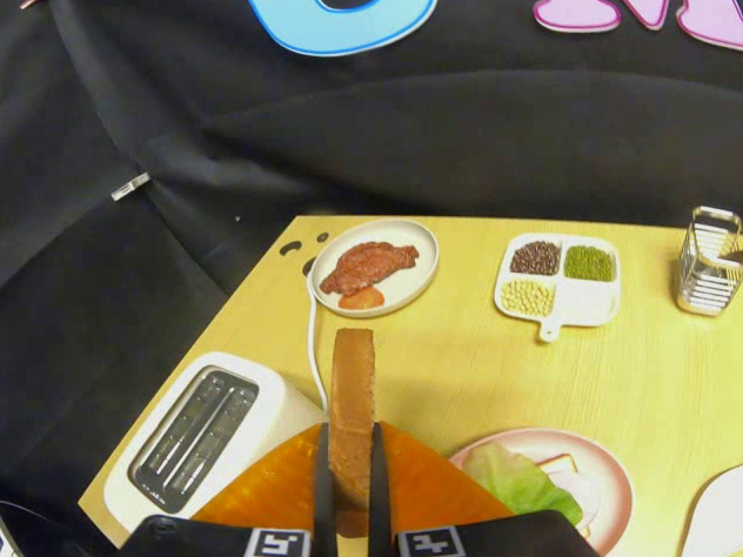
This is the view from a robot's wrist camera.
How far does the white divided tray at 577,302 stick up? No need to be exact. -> It stands 0.02 m high.
